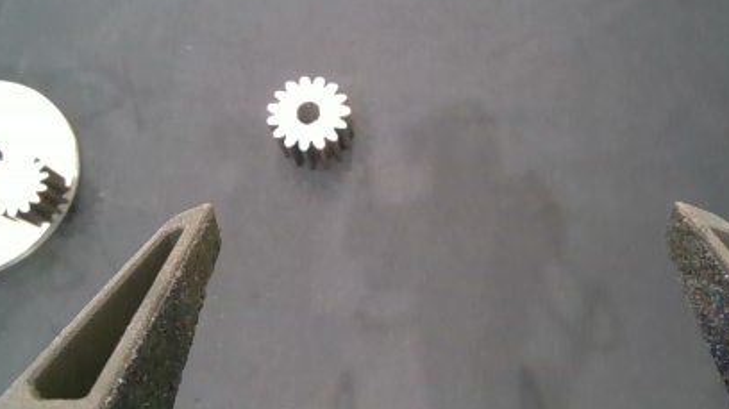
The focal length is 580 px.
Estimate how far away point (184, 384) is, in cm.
35.2
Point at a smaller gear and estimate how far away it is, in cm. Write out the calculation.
Location: (20, 186)
Endpoints: (14, 219), (32, 159)
Apparent size = sqrt((32 - 14)^2 + (219 - 159)^2) = 63 px
True size: about 3.8 cm
Distance from the camera = focal length * true size / apparent size = 580 * 3.8 / 63 = 35.0 cm
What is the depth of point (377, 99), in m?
0.395
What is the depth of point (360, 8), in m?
0.413
